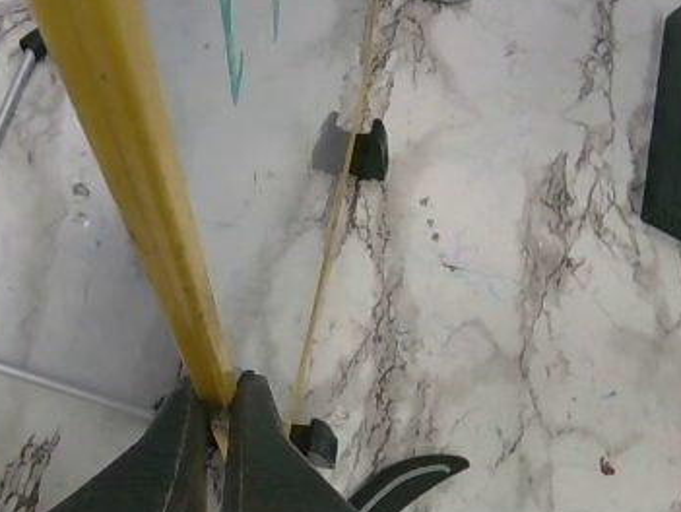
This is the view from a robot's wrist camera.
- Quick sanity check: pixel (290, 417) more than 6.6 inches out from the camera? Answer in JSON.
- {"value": true}
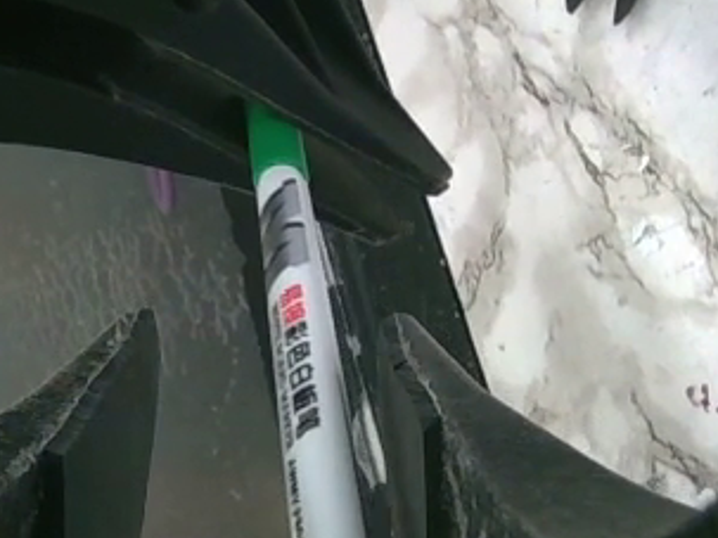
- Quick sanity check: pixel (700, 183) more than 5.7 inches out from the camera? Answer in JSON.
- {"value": true}
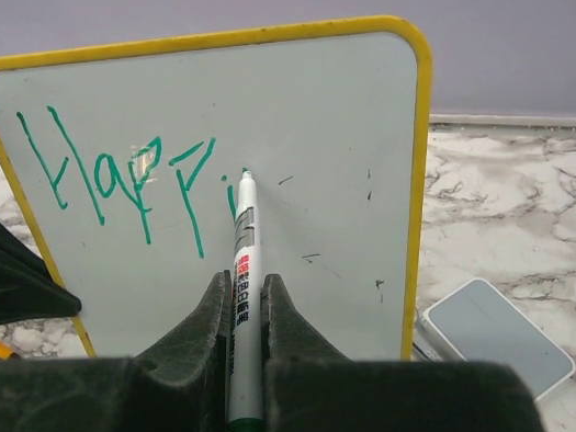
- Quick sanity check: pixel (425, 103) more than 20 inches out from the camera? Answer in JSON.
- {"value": false}
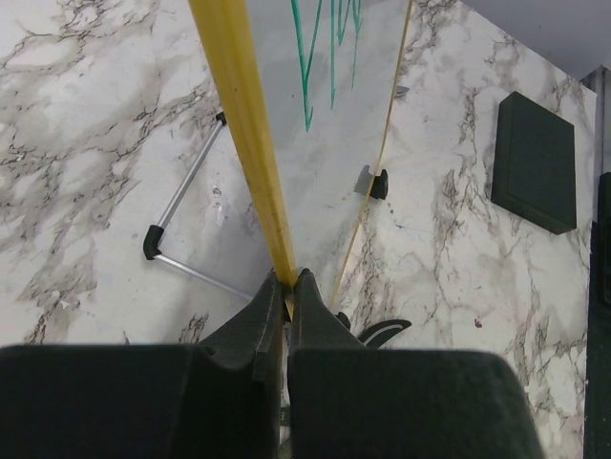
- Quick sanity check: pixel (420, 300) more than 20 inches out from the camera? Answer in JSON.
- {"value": false}
